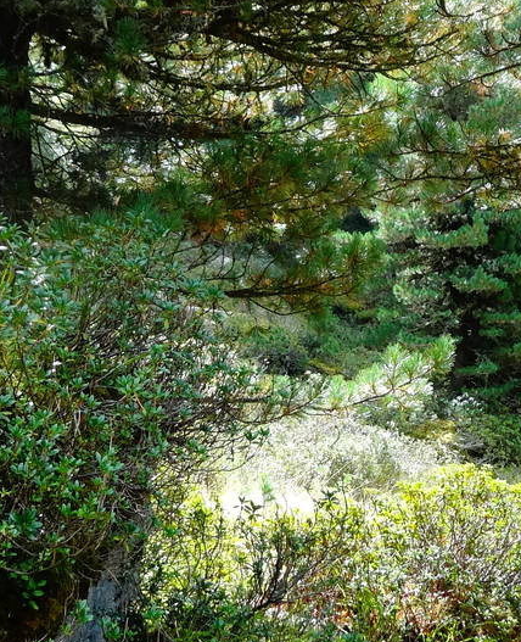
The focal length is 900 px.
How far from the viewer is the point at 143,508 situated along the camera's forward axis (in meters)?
3.94

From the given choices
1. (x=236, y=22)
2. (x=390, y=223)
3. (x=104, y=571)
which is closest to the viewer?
(x=104, y=571)

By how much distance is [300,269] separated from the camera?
6081mm

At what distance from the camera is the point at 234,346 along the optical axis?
16.0 feet

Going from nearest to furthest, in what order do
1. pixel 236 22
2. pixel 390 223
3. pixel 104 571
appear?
pixel 104 571
pixel 236 22
pixel 390 223

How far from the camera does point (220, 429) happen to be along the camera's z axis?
438cm

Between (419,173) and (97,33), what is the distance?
7.17 feet

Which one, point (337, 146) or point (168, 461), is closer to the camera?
point (168, 461)

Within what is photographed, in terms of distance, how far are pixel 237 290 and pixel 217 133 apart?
1.04m

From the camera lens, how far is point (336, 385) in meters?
5.87

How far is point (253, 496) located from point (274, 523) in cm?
353

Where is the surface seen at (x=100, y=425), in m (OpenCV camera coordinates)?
(-0.61, 0.41, 3.57)

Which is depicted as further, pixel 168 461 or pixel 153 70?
pixel 153 70

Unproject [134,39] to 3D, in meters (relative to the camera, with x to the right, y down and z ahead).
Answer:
(-0.68, -1.56, 5.15)

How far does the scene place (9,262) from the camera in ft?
13.1

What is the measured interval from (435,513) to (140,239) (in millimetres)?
3641

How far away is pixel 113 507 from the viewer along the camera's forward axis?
12.0 feet

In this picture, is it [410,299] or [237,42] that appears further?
[410,299]

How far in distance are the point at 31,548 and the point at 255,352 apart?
12.6m

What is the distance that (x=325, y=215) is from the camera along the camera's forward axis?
6.00 meters

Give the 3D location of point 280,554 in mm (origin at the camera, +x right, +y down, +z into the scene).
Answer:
(123, 1346, 5175)

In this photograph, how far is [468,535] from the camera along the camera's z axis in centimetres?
697

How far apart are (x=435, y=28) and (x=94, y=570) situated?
3961 mm
